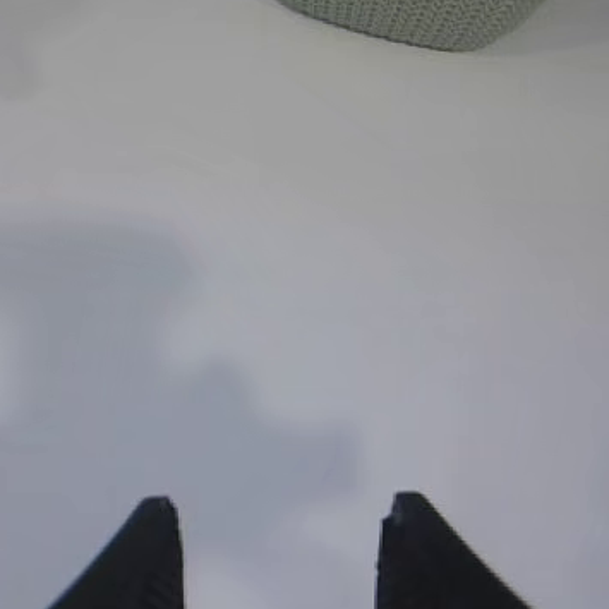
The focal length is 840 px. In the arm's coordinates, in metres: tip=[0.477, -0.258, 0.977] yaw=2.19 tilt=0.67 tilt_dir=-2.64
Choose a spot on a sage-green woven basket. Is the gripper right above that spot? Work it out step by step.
Sage-green woven basket: at (424, 6)
Spot straight below the gripper: (218, 536)
Error right in the picture ≈ 0.085 m
Error up in the picture ≈ 0.217 m
Picture right, in the arm's axes = (cos(yaw), sin(yaw)) = (cos(2.19), sin(2.19)) = (-0.580, 0.814)
Picture up, in the arm's axes = (-sin(yaw), cos(yaw)) = (-0.814, -0.580)
Move = error right × picture right + error up × picture up = 0.085 × (-0.580, 0.814) + 0.217 × (-0.814, -0.580) = (-0.226, -0.057) m
Goal = tip + move = (0.477, -0.258) + (-0.226, -0.057) = (0.251, -0.315) m
Distance to move = √((-0.226)² + (-0.057)²) = 0.233 m
Lined up (within 0.02 m)? 0.233 ≥ 0.02, so no
